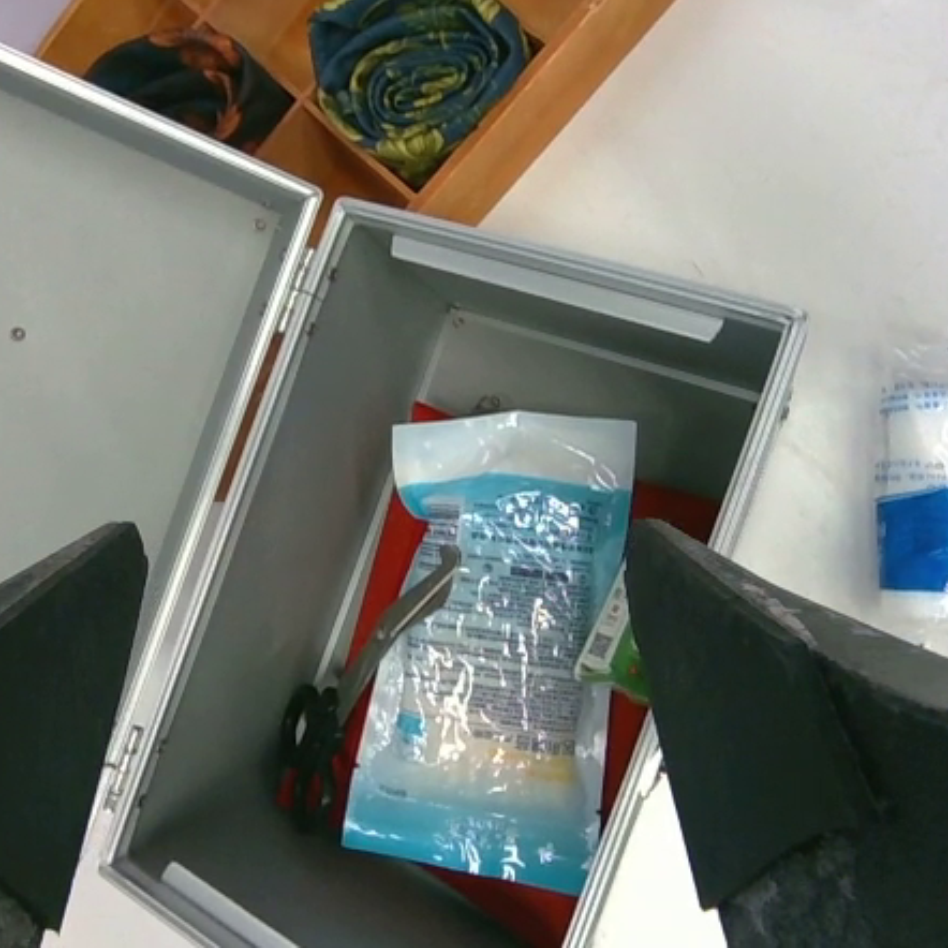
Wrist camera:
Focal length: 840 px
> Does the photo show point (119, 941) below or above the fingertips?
below
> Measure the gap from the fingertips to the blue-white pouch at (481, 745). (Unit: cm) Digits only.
18.6
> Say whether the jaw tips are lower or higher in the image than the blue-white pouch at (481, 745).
higher
